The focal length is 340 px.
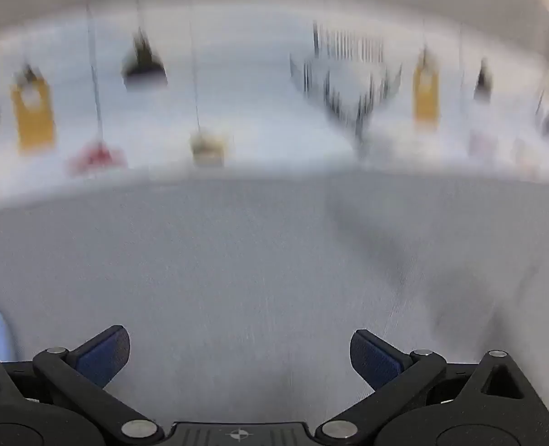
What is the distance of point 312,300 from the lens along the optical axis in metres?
0.26

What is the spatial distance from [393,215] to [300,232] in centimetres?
10.9

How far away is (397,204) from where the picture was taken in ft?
1.20

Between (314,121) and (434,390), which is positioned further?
(314,121)

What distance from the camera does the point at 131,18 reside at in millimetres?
357

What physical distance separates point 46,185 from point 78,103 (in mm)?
121

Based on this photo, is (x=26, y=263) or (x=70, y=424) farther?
(x=26, y=263)

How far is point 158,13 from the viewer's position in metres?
0.36

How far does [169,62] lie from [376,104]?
31.3cm

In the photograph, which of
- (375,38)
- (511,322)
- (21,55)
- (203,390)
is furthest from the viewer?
(375,38)

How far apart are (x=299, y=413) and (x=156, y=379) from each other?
0.309 feet

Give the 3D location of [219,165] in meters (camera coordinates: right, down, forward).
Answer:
(-0.064, -0.068, 0.391)

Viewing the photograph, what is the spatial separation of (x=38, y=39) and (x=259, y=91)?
320 mm

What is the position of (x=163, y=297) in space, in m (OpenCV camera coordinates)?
(-0.085, 0.056, 0.246)

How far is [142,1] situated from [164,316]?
391 mm

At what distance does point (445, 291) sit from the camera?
263 millimetres

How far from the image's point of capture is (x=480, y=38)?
0.51 metres

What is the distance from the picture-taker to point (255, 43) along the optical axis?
0.41 meters

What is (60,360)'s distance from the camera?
72 millimetres

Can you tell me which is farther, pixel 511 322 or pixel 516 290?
pixel 516 290

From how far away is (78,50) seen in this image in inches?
13.86

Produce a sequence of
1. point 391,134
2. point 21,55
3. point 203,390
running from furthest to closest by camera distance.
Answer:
point 391,134 > point 21,55 > point 203,390

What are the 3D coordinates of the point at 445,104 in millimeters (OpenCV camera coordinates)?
(310, -216, 528)
